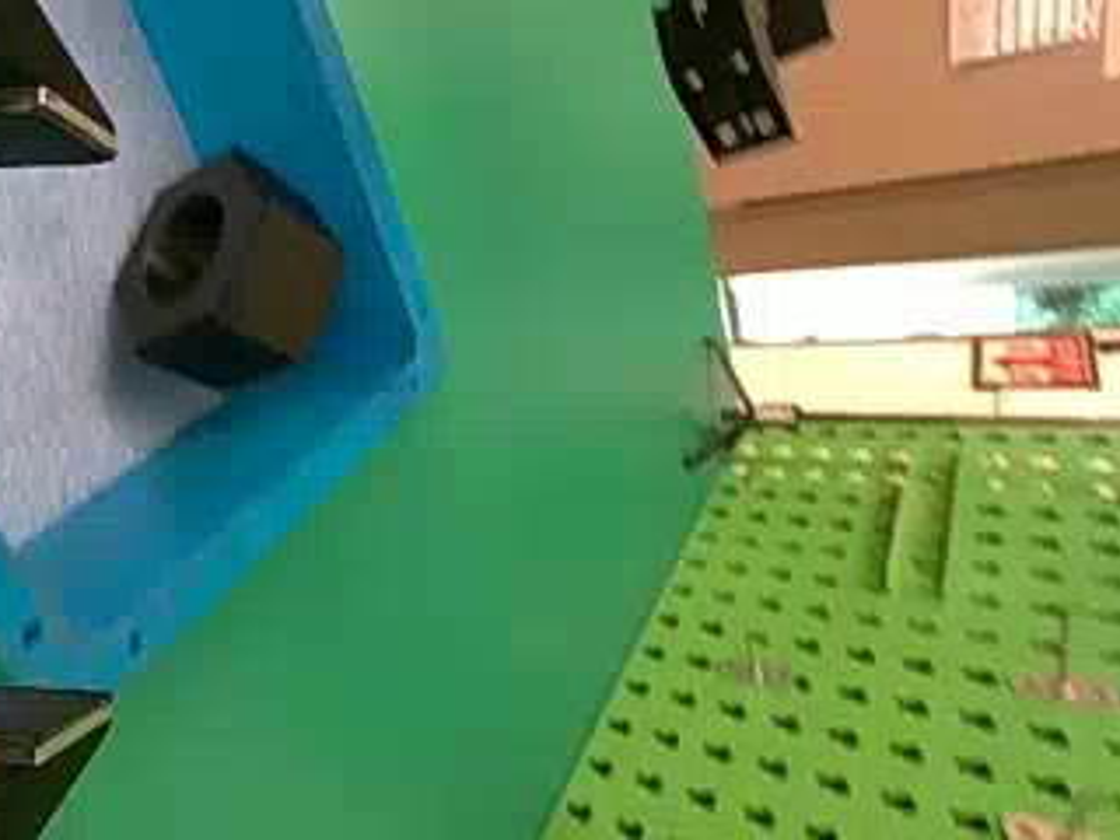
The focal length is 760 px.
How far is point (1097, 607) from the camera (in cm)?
70.7
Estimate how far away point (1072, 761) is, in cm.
59.9
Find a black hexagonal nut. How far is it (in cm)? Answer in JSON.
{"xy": [229, 281], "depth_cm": 29.7}
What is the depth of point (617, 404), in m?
0.790
